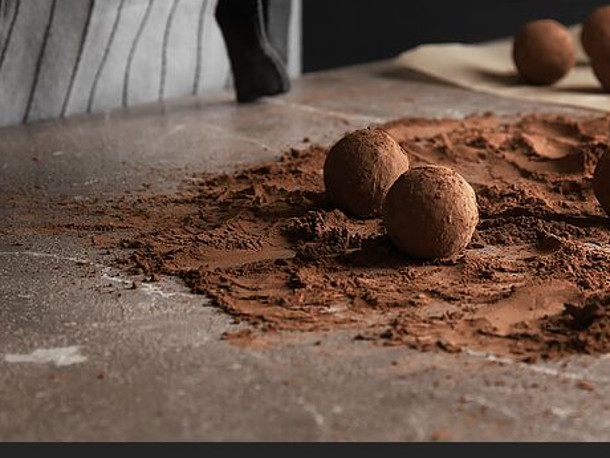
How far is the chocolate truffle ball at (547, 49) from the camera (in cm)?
78.3
